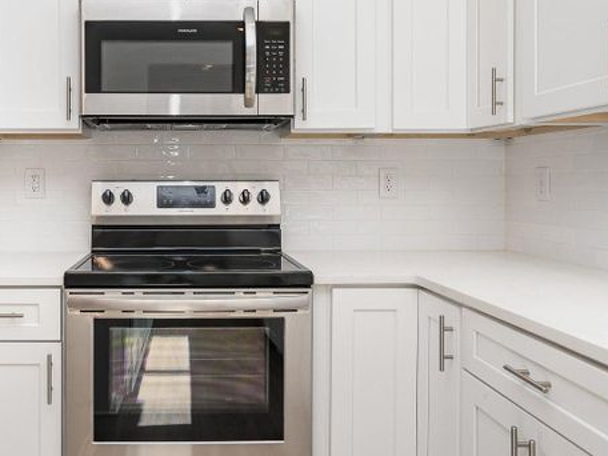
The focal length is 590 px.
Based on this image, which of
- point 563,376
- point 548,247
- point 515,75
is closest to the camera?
point 563,376

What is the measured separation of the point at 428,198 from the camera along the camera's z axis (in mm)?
2657

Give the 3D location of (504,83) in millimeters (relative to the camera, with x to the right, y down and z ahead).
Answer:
(645, -482, 2071)

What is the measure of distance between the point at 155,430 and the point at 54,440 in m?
0.33

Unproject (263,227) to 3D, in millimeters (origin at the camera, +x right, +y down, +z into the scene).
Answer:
(-170, -5, 2373)

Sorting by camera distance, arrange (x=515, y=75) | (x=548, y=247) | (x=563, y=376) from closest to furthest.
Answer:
(x=563, y=376) → (x=515, y=75) → (x=548, y=247)

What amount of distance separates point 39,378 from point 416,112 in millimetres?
1623

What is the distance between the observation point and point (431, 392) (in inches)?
77.7

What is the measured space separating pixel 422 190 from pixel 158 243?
1.15m

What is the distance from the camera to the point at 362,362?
2008 mm

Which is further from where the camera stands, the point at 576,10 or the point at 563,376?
the point at 576,10

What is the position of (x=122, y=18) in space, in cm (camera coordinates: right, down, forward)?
(-62, -72, 191)

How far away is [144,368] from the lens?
6.01ft

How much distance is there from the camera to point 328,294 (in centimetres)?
199

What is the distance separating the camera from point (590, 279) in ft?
6.40

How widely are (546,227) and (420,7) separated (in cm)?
96

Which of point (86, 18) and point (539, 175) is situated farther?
point (539, 175)

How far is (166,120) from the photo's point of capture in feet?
7.03

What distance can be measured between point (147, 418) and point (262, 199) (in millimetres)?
929

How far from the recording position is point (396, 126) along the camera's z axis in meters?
2.29

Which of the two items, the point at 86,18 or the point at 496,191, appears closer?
the point at 86,18

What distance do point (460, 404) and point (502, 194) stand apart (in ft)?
3.94

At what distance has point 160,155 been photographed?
2.37m
